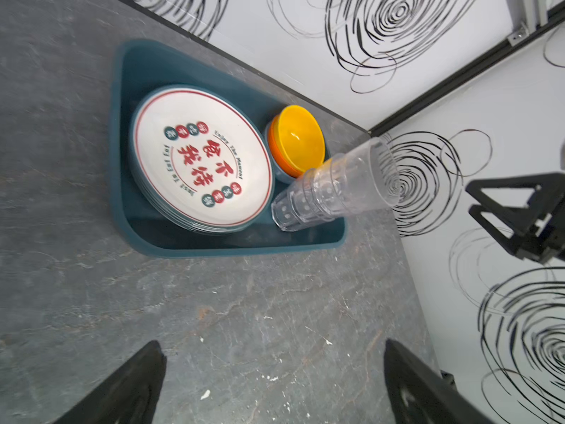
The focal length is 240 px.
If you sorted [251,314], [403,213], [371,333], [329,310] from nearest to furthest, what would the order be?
[251,314]
[329,310]
[371,333]
[403,213]

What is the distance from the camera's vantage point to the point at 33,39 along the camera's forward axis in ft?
0.867

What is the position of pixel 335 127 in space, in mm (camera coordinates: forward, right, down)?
(683, 151, -223)

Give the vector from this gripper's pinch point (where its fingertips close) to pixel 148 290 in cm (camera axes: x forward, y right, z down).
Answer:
(16.7, -14.7, 3.0)

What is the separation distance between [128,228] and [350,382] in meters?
0.421

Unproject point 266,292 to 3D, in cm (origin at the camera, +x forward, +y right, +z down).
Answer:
(36.0, -2.5, 11.6)

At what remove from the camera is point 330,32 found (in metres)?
0.526

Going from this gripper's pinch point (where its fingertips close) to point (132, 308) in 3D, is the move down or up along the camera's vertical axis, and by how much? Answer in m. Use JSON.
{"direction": "down", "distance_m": 0.044}

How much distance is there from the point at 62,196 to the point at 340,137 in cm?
61.9

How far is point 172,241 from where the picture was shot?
28.9cm

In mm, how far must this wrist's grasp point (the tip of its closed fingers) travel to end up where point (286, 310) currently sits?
296

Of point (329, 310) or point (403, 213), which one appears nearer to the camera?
point (329, 310)

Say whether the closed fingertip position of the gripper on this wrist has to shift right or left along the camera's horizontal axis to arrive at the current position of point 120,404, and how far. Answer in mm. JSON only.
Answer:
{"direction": "left", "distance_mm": 43}

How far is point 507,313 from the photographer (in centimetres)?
58.9

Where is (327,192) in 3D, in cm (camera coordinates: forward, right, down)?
(32.9, 6.1, -2.5)

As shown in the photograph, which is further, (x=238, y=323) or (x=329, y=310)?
(x=329, y=310)

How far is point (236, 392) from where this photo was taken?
0.940 feet

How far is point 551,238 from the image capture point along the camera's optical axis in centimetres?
25.8

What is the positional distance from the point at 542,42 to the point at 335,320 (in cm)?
78.2

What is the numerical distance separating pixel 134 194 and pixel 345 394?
0.434 m

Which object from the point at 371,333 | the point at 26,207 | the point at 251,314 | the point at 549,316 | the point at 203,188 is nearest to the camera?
the point at 26,207

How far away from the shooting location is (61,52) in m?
0.280

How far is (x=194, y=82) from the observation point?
13.20 inches

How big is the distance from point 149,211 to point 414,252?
748 mm

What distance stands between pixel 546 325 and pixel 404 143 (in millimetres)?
552

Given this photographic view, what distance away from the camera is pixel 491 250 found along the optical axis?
24.44 inches

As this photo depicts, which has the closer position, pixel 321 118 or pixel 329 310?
pixel 329 310
